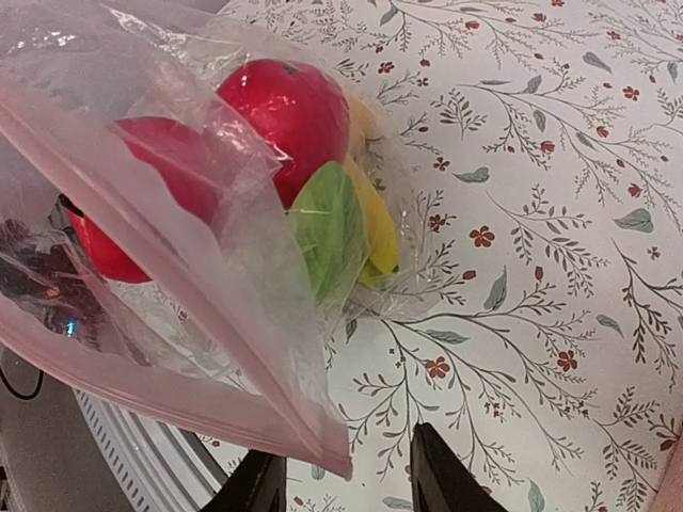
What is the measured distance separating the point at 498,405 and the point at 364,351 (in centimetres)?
10.1

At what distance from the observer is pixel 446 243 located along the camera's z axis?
0.830 ft

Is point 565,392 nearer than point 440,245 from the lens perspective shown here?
Yes

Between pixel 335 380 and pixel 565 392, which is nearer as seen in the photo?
pixel 565 392

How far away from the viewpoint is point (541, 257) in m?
0.225

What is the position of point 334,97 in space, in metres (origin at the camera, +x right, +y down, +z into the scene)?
(-0.004, -0.074, 0.161)

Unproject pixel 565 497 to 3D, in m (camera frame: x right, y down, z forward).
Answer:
(0.144, 0.158, 0.168)

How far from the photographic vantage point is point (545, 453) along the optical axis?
184 millimetres

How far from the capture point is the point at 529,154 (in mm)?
248

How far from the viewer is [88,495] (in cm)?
30.3

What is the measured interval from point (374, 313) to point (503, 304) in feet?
0.297

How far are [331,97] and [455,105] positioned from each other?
17.1cm

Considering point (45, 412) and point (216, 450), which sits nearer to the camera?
point (216, 450)

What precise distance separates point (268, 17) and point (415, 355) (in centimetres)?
48.0

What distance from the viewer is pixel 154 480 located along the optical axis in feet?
0.909

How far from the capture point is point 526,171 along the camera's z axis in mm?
246

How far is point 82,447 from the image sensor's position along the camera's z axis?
32.6cm
